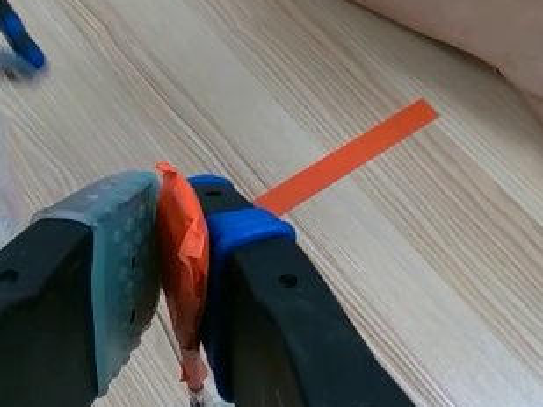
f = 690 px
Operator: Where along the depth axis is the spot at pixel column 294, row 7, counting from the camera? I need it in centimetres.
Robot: 55.9
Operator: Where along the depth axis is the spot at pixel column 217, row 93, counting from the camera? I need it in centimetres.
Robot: 51.5
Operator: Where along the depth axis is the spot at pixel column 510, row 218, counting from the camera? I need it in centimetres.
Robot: 47.0
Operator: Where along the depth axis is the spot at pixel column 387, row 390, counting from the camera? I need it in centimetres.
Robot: 7.2
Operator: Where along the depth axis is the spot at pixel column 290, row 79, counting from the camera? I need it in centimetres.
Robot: 52.3
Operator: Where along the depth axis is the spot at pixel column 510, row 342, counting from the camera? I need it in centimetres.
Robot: 42.9
